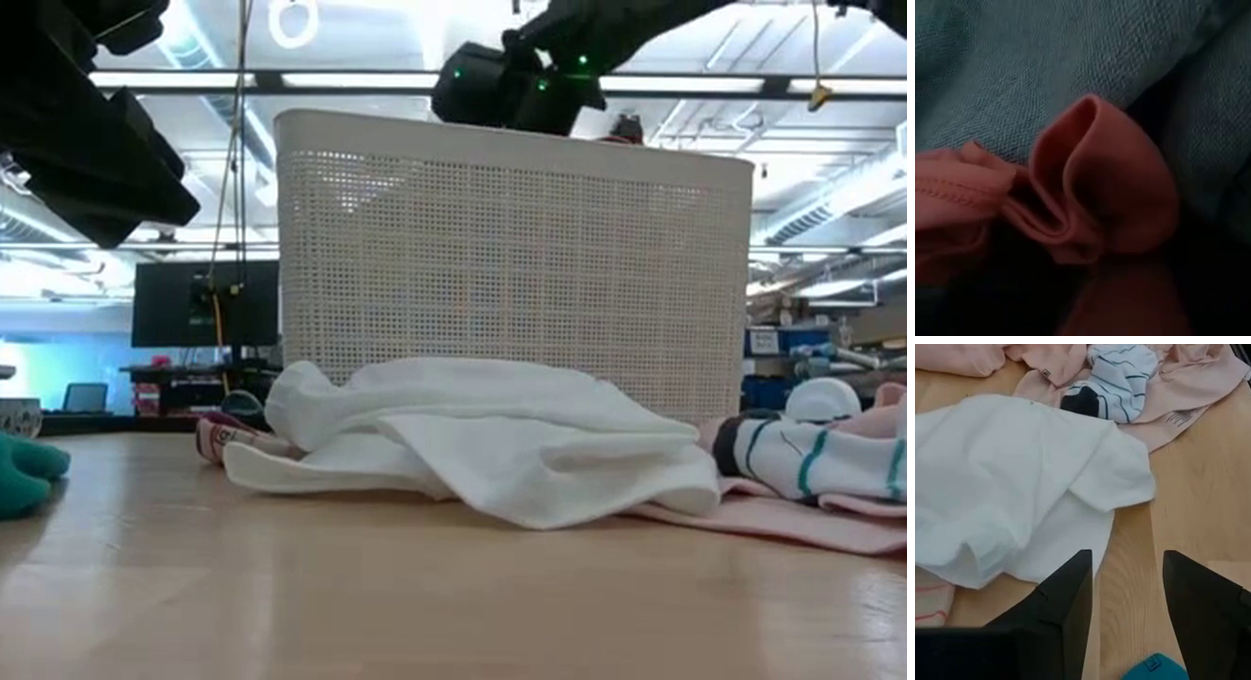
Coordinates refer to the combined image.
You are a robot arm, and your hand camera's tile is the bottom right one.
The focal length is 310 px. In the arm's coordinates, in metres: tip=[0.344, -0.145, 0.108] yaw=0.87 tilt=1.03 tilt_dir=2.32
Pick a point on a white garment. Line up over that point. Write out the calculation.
White garment: at (966, 481)
Where the gripper would land: (1083, 646)
Error right in the picture ≈ -0.083 m
Error up in the picture ≈ 0.079 m
Picture right, in the arm's axes = (cos(yaw), sin(yaw)) = (cos(0.87), sin(0.87)) = (0.645, 0.764)
Picture up, in the arm's axes = (-sin(yaw), cos(yaw)) = (-0.764, 0.645)
Move = error right × picture right + error up × picture up = -0.083 × (0.645, 0.764) + 0.079 × (-0.764, 0.645) = (-0.114, -0.012) m
Goal = tip + move = (0.344, -0.145) + (-0.114, -0.012) = (0.230, -0.157) m
Length of the move = √((-0.114)² + (-0.012)²) = 0.115 m
Lined up already (within 0.02 m)? 0.115 ≥ 0.02, so no
